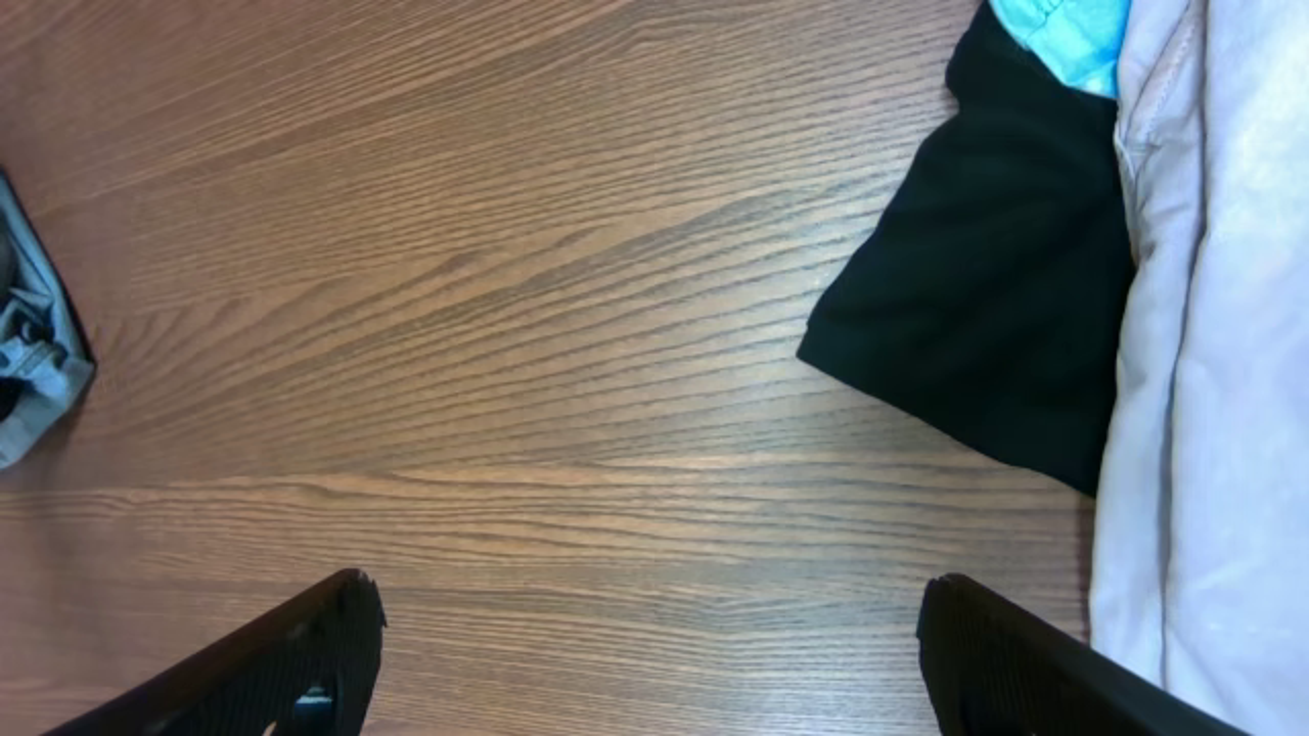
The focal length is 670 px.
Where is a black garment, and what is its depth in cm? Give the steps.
Position in the image: (966, 317)
Opposite edges: (940, 428), (1106, 101)
Span in the image = √((1106 − 940)² + (428 − 101)²) = 367 px
True span ≈ 13.6 cm
Depth = focal length × true span ÷ span in the image = 670 × 13.6 ÷ 367 = 24.8 cm
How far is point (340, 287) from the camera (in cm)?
39.7
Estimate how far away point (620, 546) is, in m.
0.35
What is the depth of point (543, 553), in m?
0.37
